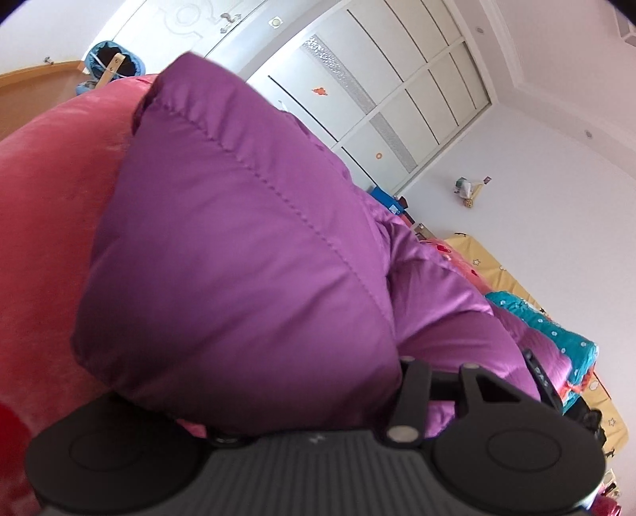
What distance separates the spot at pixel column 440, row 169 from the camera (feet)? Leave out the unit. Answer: 8.1
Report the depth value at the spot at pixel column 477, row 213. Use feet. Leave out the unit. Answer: 6.8
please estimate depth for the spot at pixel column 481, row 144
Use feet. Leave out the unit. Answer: 7.3
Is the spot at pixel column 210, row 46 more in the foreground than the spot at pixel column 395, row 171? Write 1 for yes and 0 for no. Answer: 1
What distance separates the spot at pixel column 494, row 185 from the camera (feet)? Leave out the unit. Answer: 6.7
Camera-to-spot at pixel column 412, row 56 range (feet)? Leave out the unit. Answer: 5.9
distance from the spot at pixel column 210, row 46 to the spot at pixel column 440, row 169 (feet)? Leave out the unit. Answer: 7.3
